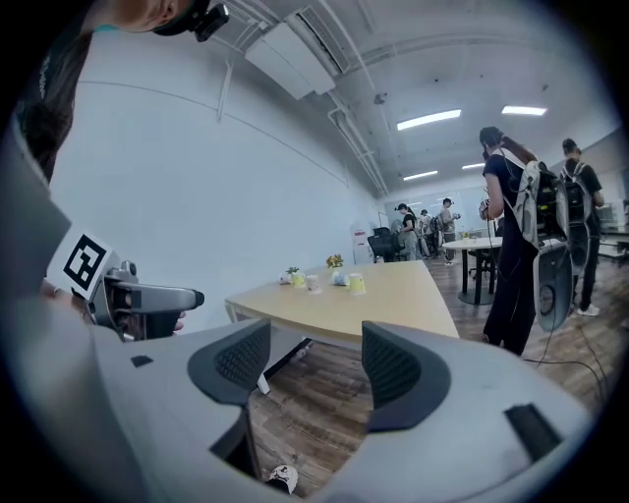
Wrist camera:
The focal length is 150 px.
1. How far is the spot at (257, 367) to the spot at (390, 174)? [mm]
6181 mm
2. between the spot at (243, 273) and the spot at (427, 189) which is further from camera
Probably the spot at (427, 189).
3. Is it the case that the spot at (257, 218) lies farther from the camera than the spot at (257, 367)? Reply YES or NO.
YES
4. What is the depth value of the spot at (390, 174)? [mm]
Roughly 4796 mm from the viewpoint.
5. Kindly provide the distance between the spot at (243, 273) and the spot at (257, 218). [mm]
I get 433 mm.
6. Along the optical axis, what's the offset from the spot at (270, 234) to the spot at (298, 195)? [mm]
Around 379 mm deeper.
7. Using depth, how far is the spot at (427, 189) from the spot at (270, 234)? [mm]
About 5759 mm.
